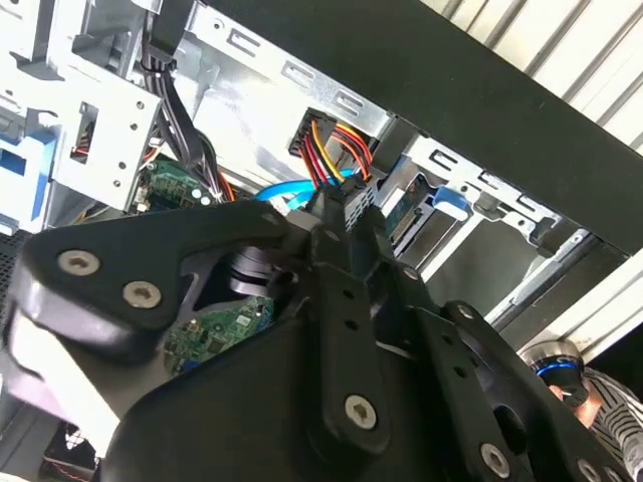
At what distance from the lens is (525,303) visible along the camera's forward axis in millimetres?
203

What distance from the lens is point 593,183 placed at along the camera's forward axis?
164mm

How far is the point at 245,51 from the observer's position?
0.145 metres

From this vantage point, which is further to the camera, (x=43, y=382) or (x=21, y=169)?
(x=21, y=169)

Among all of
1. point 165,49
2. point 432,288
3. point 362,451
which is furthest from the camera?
point 432,288

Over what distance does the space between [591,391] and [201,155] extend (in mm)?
495

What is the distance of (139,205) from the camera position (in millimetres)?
330

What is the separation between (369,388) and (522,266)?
17.6cm

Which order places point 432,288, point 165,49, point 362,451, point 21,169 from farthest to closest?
point 432,288
point 21,169
point 165,49
point 362,451

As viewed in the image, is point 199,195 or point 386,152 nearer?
point 386,152

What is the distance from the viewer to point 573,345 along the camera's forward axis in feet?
1.501

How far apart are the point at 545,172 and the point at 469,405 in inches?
4.85

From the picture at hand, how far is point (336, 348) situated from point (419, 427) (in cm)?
2.2

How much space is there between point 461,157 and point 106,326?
14.6cm

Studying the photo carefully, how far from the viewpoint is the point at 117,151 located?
0.568 feet

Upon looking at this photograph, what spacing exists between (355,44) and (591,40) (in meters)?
0.259

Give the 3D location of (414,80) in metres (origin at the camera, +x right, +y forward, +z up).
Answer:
(0.035, 0.145, 0.058)

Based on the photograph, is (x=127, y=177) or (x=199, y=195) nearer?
(x=127, y=177)

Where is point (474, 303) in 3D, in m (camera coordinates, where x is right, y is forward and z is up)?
(0.095, 0.242, -0.039)

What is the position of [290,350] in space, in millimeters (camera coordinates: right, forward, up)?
(-6, 78, -22)

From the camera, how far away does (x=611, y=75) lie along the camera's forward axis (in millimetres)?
308

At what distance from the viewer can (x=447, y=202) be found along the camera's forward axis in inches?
7.15

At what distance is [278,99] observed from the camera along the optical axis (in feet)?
1.049
